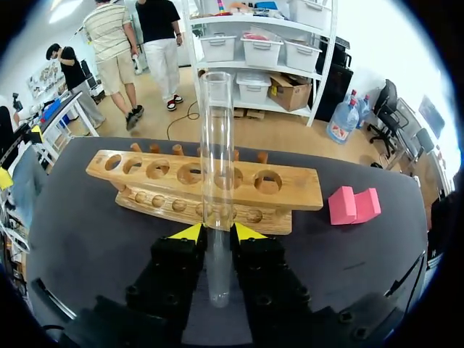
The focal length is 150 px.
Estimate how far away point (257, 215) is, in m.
0.166
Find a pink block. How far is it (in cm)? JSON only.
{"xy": [342, 204], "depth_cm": 14.4}
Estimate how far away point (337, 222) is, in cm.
15.4
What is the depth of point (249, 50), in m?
0.837
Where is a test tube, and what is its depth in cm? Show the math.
Position in the image: (216, 108)
Edge pixels: (202, 189), (233, 189)
Size in pixels = 233 - 202 = 31 px
True size: about 2.0 cm
Distance from the camera = focal length * true size / size in pixels = 150 * 2.0 / 31 = 9.7 cm
